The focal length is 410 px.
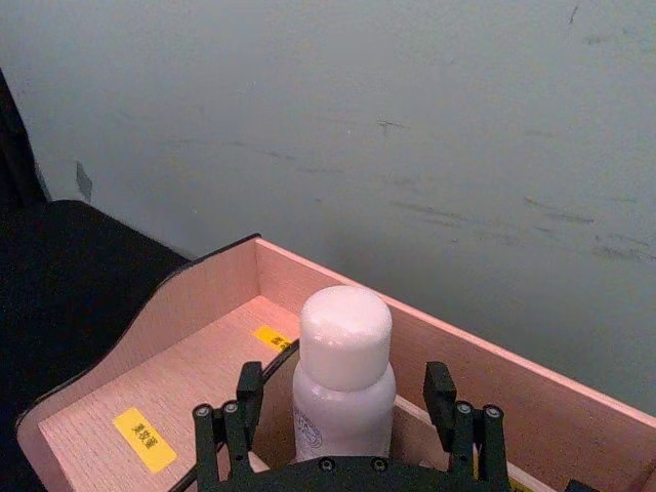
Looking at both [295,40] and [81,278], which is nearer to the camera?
[295,40]

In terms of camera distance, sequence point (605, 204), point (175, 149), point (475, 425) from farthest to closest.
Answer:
point (175, 149)
point (605, 204)
point (475, 425)

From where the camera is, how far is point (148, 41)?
1.425 feet

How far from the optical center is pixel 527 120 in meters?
0.236

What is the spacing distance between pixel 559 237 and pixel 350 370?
18.1cm

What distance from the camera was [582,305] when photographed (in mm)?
260

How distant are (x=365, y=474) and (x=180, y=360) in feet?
0.688

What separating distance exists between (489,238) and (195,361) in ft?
0.726

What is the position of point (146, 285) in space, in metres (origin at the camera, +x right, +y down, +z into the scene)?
(-0.226, 0.050, 0.508)

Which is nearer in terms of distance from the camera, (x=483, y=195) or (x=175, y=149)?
(x=483, y=195)

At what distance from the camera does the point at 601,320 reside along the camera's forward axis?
25.6 centimetres

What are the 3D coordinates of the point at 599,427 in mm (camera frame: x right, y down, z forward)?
(126, 84, 184)

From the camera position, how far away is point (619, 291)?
0.797ft

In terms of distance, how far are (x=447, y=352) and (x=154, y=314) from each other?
0.190 meters

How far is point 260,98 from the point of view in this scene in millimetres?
365

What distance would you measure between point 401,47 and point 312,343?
0.212 m

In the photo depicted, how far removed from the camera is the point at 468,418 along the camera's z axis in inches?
5.28

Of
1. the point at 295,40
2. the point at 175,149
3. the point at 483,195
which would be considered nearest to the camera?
the point at 483,195

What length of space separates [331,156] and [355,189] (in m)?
0.034

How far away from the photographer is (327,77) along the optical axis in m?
0.311

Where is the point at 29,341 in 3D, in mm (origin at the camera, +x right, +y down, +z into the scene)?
(-311, 100, 419)

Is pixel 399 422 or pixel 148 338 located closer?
pixel 399 422

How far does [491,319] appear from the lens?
0.307 meters
